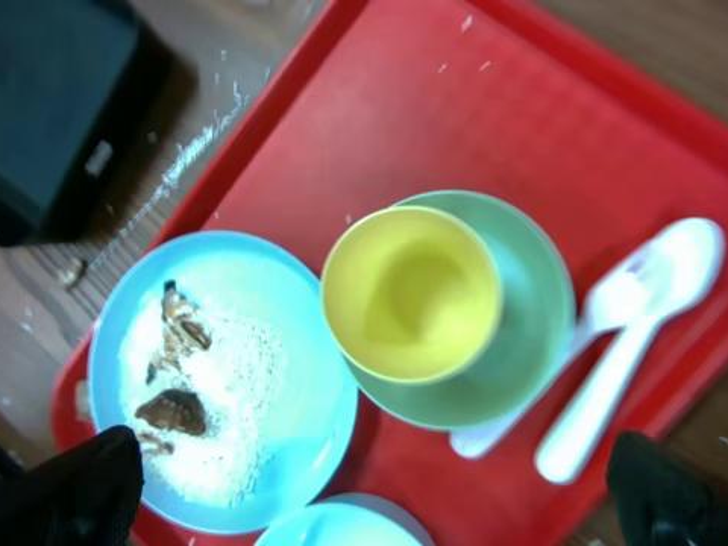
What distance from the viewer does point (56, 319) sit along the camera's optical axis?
0.365 meters

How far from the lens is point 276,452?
306 mm

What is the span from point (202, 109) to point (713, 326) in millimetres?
340

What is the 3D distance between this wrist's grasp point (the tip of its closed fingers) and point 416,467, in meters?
0.214

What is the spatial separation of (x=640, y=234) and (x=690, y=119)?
0.064 metres

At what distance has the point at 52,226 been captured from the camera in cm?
33.1

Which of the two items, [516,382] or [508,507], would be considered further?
[508,507]

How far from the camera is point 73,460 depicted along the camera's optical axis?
77 millimetres

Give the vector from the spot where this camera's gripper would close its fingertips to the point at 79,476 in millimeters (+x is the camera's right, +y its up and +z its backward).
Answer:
(-46, 3, 18)

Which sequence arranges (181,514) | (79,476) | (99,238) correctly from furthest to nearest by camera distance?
(99,238), (181,514), (79,476)

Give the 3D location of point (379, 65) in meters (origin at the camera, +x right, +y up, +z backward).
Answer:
(0.010, 0.130, -0.308)

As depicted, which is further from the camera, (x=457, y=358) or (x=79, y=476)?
(x=457, y=358)

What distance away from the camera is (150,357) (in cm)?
32.9

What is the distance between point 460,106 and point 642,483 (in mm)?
251

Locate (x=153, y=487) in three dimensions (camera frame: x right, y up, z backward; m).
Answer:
(-0.137, -0.140, -0.323)

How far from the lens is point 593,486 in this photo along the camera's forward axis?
26.0 cm

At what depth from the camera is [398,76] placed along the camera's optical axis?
0.999 ft

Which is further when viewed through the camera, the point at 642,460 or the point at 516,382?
the point at 516,382

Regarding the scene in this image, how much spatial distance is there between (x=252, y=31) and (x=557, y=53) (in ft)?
0.655

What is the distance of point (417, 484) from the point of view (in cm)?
29.0

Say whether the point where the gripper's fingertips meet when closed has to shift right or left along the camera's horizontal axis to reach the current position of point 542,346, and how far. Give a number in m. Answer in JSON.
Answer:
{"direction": "right", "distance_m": 0.085}

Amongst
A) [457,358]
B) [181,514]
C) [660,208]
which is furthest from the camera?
[181,514]

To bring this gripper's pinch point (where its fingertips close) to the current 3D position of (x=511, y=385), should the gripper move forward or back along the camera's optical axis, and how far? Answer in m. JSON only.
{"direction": "forward", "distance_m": 0.145}

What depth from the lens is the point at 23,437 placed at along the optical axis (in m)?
0.368

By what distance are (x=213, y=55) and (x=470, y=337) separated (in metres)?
0.270

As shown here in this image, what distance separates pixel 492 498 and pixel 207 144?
0.950 ft

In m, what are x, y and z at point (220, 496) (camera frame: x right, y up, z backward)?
(-0.091, -0.142, -0.313)
